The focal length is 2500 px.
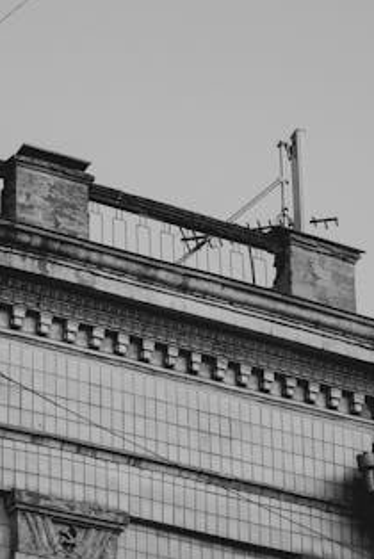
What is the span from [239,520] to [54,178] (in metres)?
4.48

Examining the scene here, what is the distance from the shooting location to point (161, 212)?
2984cm

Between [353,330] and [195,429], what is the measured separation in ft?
8.56

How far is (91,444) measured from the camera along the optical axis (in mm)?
27916

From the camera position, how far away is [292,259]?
3070 cm

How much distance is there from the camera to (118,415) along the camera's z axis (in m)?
28.4

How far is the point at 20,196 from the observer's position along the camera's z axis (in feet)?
93.2

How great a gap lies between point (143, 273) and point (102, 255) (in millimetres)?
593

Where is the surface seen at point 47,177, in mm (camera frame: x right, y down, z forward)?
(-1606, -1177, 28749)

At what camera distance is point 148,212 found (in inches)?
1171

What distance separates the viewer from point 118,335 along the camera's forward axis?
2859 cm

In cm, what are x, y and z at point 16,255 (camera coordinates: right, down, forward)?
(-187, -27, 2760)

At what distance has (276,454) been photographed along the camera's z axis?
96.8 feet

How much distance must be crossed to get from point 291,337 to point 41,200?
348 centimetres

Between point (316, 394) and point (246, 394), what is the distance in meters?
1.04

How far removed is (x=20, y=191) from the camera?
93.3 feet

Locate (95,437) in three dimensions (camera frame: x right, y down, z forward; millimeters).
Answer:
(-1026, 1763, 28039)

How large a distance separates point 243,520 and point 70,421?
2486mm
